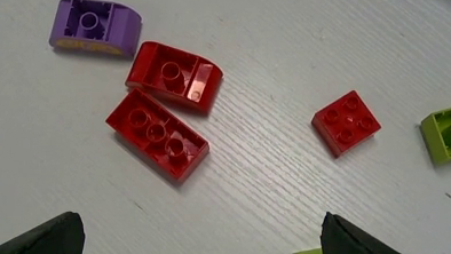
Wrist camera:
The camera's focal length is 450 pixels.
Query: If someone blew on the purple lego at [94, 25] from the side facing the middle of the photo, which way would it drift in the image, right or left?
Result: Left.
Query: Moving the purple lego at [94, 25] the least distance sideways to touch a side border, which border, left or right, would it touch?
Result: Left.
